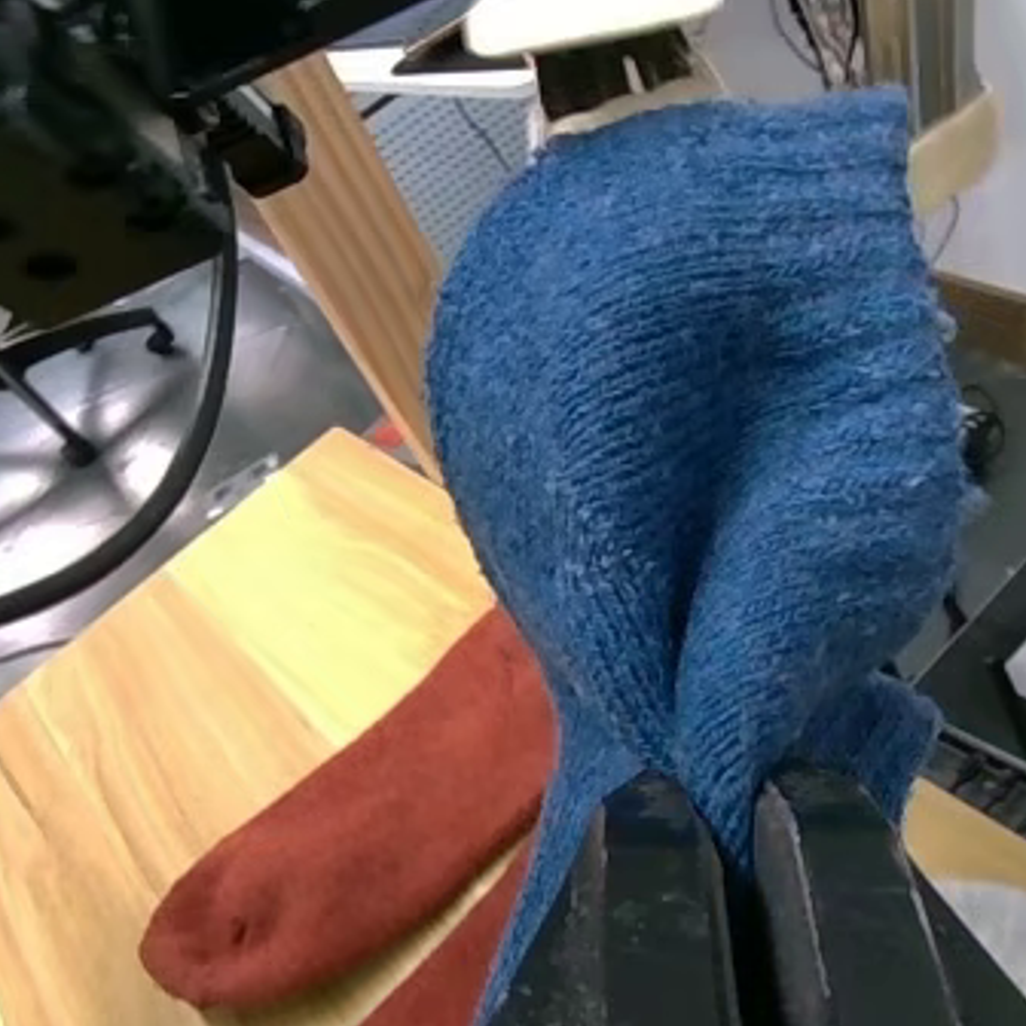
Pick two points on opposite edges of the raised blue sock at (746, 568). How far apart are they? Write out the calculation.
Physical size ≈ 4.2 cm
Endpoints: (493, 585), (953, 555)
Apparent size = √((953 − 493)² + (585 − 555)²) = 461 px
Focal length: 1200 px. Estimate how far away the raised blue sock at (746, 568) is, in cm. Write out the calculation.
Depth = focal length × physical size ÷ apparent size = 1200 × 4.2 ÷ 461 = 10.9 cm
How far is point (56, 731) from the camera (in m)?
0.483
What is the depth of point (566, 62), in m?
0.124
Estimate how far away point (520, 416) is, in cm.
10.6
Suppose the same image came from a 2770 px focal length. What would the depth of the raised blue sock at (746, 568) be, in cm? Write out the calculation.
Depth = focal length × physical size ÷ apparent size = 2770 × 4.2 ÷ 461 = 25.2 cm
